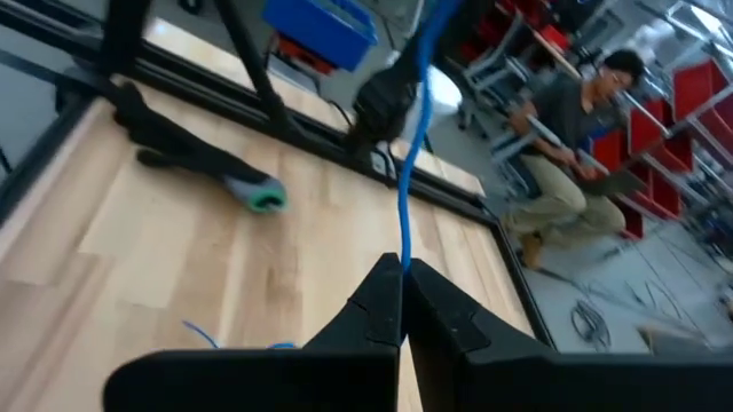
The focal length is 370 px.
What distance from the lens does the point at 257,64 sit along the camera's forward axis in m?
0.49

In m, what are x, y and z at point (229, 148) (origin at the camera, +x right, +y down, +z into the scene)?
(-0.190, -0.082, 0.508)

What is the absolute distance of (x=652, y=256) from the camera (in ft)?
14.21

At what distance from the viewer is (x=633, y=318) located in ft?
9.76

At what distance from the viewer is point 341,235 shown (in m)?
0.53

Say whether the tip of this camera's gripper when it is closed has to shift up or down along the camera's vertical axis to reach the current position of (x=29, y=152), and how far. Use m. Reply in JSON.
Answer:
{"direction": "up", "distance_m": 0.071}

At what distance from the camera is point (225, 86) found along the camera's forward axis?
559 mm

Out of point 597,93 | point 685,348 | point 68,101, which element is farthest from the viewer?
point 685,348

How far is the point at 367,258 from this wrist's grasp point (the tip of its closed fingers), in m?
0.42

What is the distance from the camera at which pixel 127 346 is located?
29.9 centimetres

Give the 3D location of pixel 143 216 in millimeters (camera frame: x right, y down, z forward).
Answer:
(-229, 9, 376)

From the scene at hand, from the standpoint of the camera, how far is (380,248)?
0.56 metres

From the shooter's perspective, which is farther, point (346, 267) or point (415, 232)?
point (415, 232)

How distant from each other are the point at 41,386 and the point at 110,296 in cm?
7.5

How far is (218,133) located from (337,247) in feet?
0.75

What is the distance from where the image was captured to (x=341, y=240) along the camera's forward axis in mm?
520

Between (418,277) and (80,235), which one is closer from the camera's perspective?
(418,277)

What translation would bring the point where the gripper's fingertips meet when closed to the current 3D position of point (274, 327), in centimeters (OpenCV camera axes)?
(-10.7, 10.6, 27.3)

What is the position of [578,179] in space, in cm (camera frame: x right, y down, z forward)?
(117.4, -15.9, 205.2)

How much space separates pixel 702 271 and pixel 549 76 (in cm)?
383.4

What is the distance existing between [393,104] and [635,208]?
131.45 inches

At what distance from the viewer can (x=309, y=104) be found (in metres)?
0.70

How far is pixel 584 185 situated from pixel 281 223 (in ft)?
6.61

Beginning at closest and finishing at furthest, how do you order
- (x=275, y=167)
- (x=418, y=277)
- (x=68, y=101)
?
(x=418, y=277) → (x=68, y=101) → (x=275, y=167)

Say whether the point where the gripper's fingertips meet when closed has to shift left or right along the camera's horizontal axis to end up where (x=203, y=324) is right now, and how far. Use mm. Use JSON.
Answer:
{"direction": "left", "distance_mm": 164}

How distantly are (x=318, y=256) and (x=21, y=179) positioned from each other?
11.93 inches

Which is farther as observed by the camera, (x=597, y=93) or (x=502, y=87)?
(x=502, y=87)
